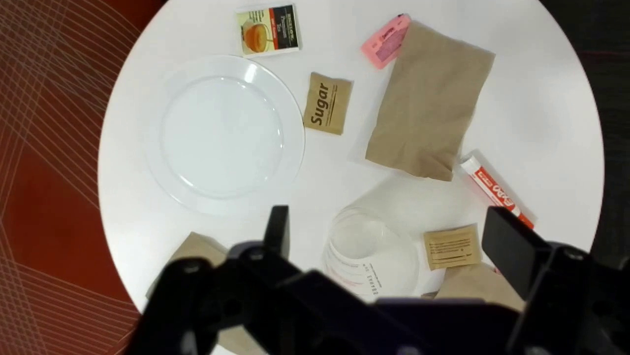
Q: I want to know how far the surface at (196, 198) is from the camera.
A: Approximately 430 mm.
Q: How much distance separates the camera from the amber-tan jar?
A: Not in the image.
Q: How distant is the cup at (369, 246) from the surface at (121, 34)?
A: Approximately 602 mm.
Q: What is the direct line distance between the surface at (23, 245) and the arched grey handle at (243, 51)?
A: Not in frame.
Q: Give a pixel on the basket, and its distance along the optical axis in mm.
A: Not visible.
